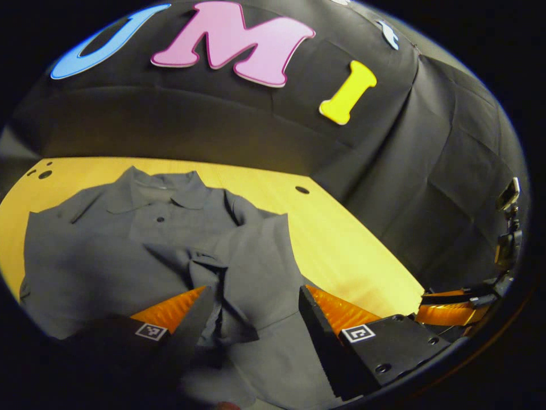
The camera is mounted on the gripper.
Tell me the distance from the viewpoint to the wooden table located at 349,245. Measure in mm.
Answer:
I'd say 437 mm.
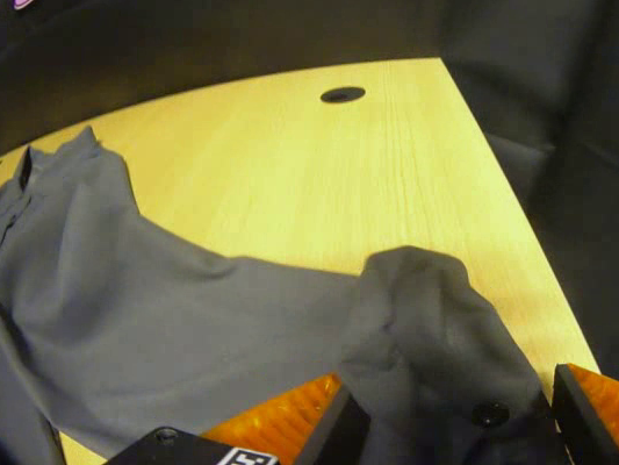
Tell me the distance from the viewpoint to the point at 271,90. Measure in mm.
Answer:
I'd say 502 mm.
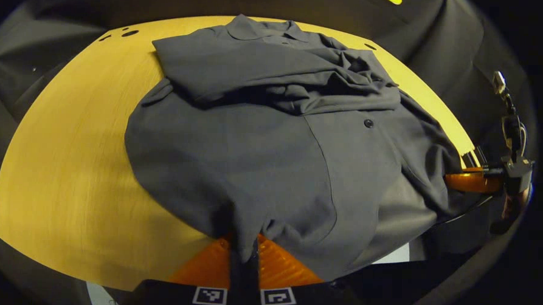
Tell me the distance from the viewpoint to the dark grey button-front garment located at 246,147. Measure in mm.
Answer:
I'd say 190 mm.
